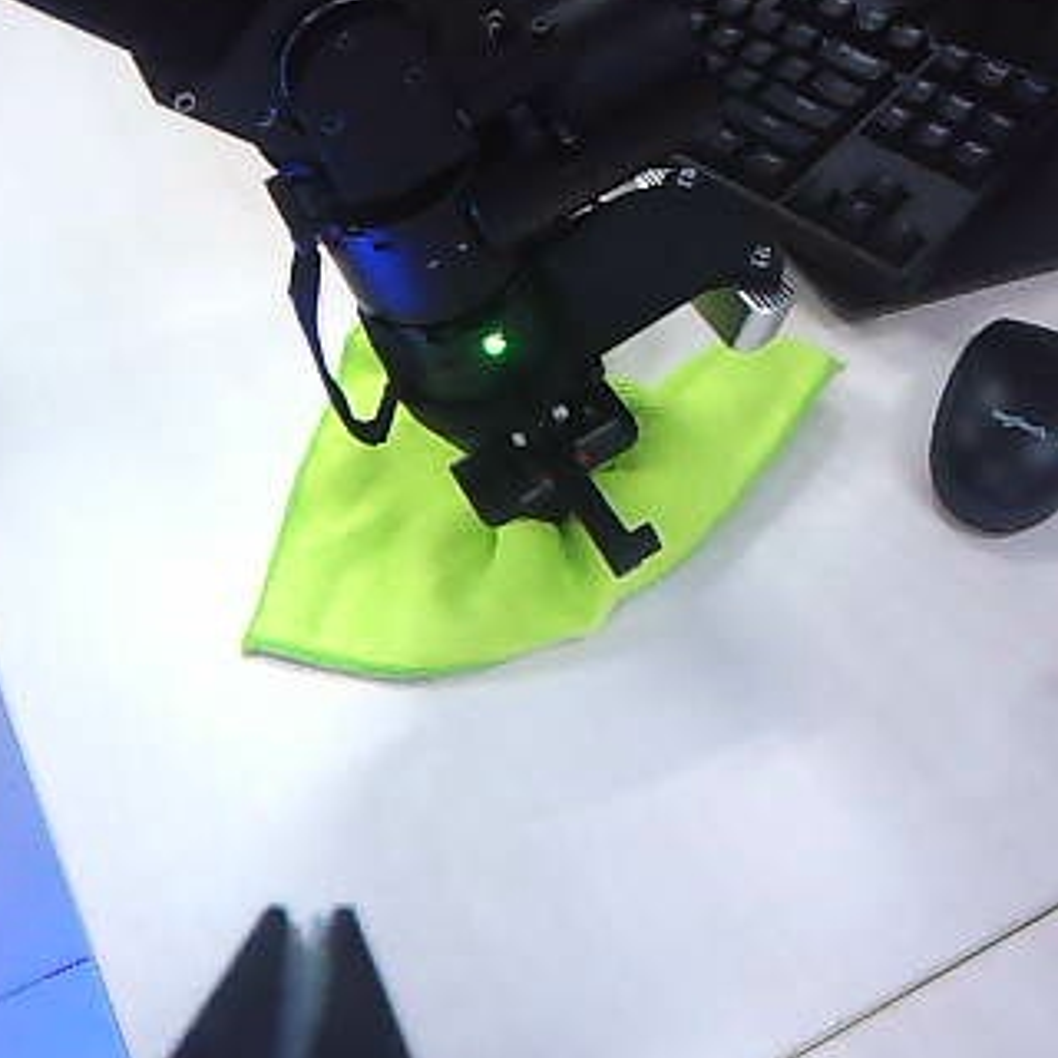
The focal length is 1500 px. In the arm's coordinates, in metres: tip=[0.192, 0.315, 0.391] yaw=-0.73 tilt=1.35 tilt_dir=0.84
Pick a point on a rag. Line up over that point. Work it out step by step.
Rag: at (428, 583)
Spot straight below the gripper: below the image
Error right in the image ≈ 0.005 m
Error up in the image ≈ 0.284 m
Image right, in the arm's axes = (cos(yaw), sin(yaw)) = (cos(-0.73), sin(-0.73)) = (0.745, -0.667)
Image up, in the arm's axes = (-sin(yaw), cos(yaw)) = (0.667, 0.745)
Move = error right × image right + error up × image up = 0.005 × (0.745, -0.667) + 0.284 × (0.667, 0.745) = (0.193, 0.208) m
New position = tip + move = (0.192, 0.315) + (0.193, 0.208) = (0.385, 0.523) m
Length of the move = √(0.193² + 0.208²) = 0.284 m
Already lined up (within 0.02 m)? 0.284 ≥ 0.02, so no
